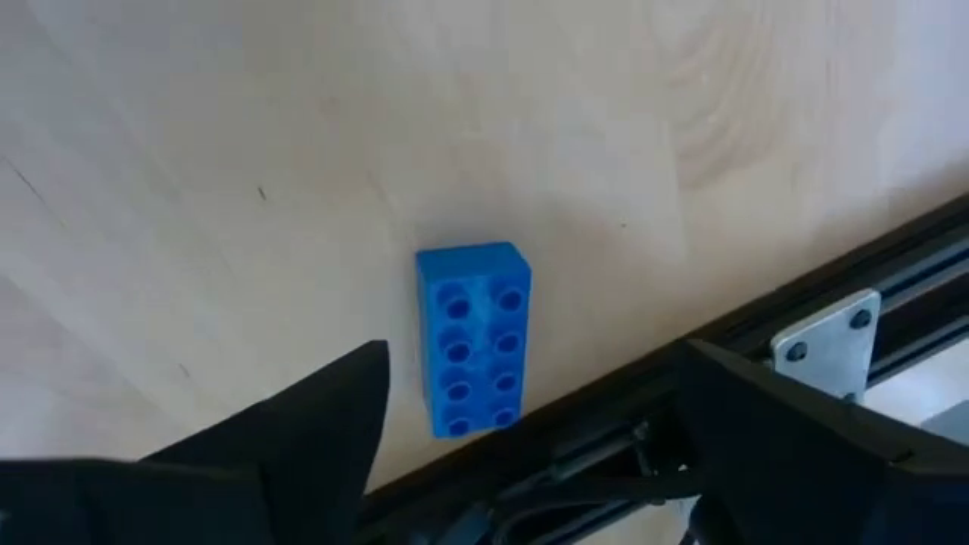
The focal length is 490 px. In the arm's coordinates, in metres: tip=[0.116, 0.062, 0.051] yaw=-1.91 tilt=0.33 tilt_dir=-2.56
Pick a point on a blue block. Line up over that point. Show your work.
Blue block: pixel (473, 277)
Going straight down, the gripper lands at: (496, 283)
Offset right in the image ≈ -0.006 m
Offset up in the image ≈ 0.002 m
Image right, in the arm's axes = (cos(yaw), sin(yaw)) = (cos(-1.91), sin(-1.91)) = (-0.333, -0.943)
Image up, in the arm's axes = (-sin(yaw), cos(yaw)) = (0.943, -0.333)
Move = offset right · image right + offset up · image up = -0.006 · (-0.333, -0.943) + 0.002 · (0.943, -0.333) = (0.004, 0.005) m
New position = tip + move = (0.116, 0.062) + (0.004, 0.005) = (0.120, 0.067) m
Distance to move = √(0.004² + 0.005²) = 0.006 m
Lined up already (within 0.02 m)? 0.006 < 0.02, so yes
